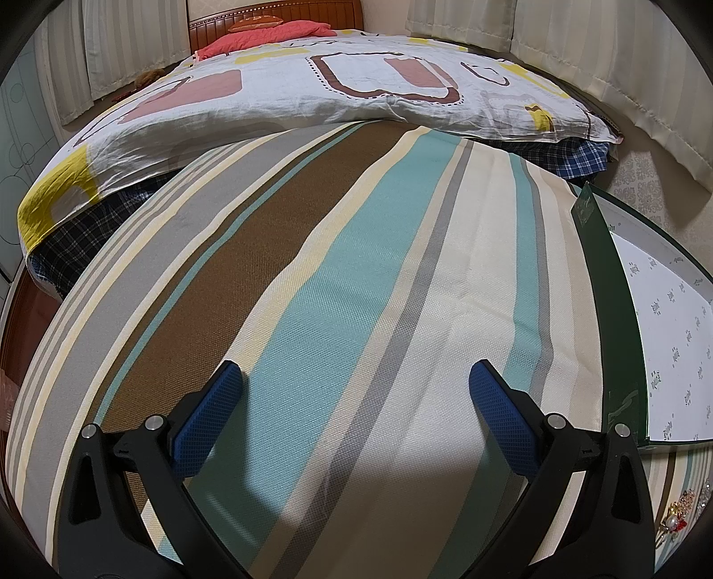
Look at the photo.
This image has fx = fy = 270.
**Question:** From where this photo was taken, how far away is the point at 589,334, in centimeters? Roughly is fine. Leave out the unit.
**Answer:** 12

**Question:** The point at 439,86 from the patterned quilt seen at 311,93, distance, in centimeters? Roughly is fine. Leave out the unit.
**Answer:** 24

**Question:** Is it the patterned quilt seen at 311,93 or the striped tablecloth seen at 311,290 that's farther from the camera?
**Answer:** patterned quilt

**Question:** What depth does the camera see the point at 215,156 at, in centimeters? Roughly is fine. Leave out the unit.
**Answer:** 24

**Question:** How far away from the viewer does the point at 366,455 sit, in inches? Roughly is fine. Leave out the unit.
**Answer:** 4

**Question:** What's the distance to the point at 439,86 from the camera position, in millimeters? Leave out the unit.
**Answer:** 377

